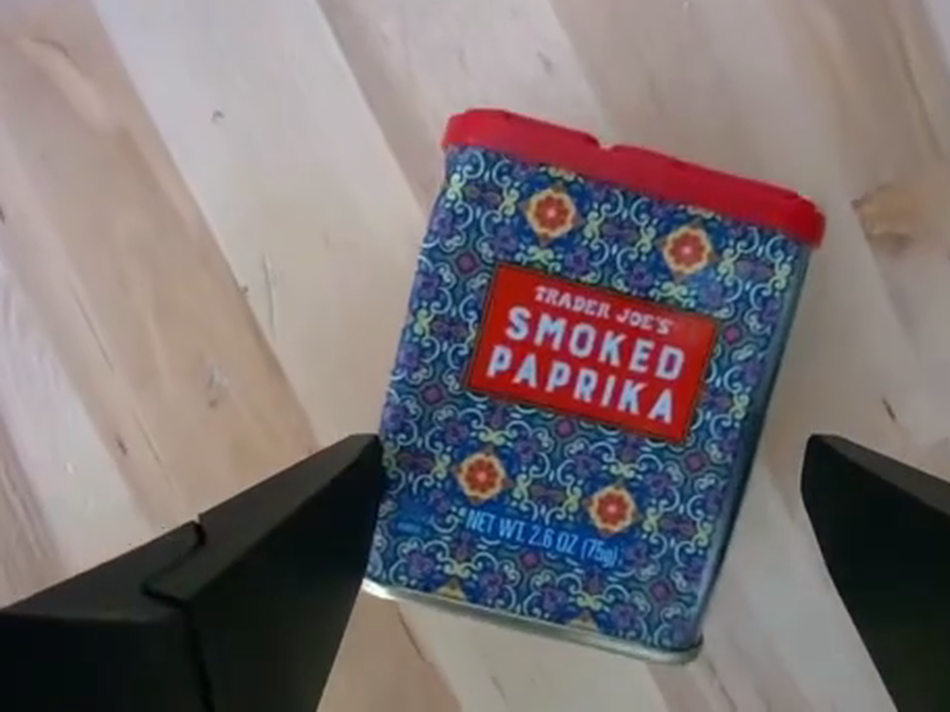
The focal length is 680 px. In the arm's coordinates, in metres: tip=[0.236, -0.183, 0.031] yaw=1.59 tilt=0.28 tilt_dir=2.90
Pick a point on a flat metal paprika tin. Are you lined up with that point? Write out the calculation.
Flat metal paprika tin: pixel (594, 379)
Going straight down, the gripper lands at: (599, 461)
Offset right in the picture ~ -0.001 m
Offset up in the picture ~ 0.014 m
Picture right, in the arm's axes = (cos(yaw), sin(yaw)) = (cos(1.59), sin(1.59)) = (-0.019, 1.000)
Picture up, in the arm's axes = (-sin(yaw), cos(yaw)) = (-1.000, -0.019)
Move = offset right * picture right + offset up * picture up = -0.001 * (-0.019, 1.000) + 0.014 * (-1.000, -0.019) = (-0.014, -0.001) m
Target = tip + move = (0.236, -0.183) + (-0.014, -0.001) = (0.222, -0.184) m
Length of the move = sqrt((-0.014)**2 + (-0.001)**2) = 0.014 m
Lined up (within 0.02 m)? 0.014 < 0.02, so yes
